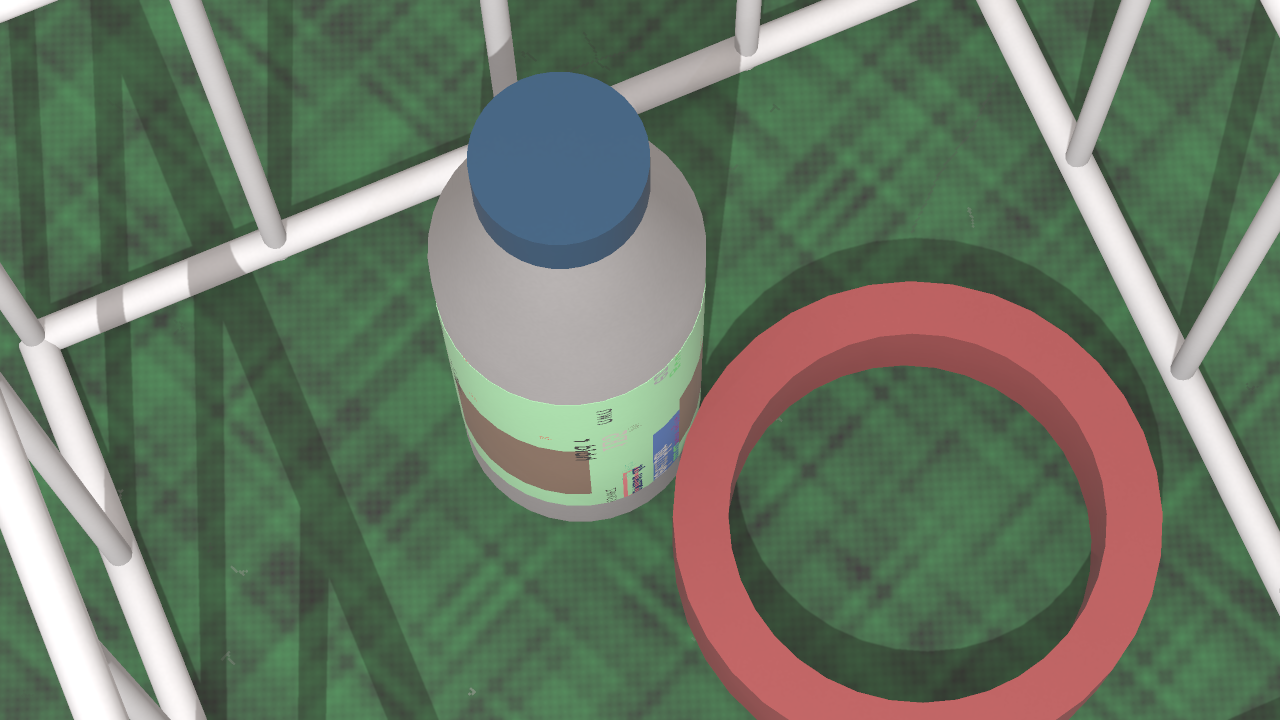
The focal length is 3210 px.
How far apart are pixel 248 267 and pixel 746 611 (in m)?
0.13

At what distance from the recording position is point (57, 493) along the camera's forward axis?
1.960ft

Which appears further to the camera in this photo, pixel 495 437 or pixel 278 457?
pixel 278 457

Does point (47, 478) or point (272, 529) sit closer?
point (47, 478)

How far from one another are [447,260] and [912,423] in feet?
0.49

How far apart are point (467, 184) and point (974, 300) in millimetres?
144

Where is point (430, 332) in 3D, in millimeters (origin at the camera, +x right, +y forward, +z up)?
(-44, 681, 6)

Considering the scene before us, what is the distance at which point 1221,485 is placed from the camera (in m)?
0.66

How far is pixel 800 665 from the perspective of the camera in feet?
2.09

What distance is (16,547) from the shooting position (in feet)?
1.62

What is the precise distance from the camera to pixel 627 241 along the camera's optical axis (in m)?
0.54

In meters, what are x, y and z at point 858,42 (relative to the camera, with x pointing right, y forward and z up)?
(0.048, 0.698, 0.069)

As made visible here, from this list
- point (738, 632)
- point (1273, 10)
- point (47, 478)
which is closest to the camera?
point (1273, 10)

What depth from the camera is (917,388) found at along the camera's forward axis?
0.68m

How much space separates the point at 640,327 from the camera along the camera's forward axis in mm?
558

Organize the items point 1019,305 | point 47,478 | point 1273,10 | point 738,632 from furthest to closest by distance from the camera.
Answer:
1. point 1019,305
2. point 738,632
3. point 47,478
4. point 1273,10

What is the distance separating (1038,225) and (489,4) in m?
0.15

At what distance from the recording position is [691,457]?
64.8 cm

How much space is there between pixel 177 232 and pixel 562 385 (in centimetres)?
15.2

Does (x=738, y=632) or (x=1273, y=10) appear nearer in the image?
(x=1273, y=10)

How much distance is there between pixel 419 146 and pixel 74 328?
84mm

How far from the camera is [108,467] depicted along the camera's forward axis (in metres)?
0.67

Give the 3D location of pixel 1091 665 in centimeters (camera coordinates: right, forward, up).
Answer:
(9.0, 63.6, -6.1)
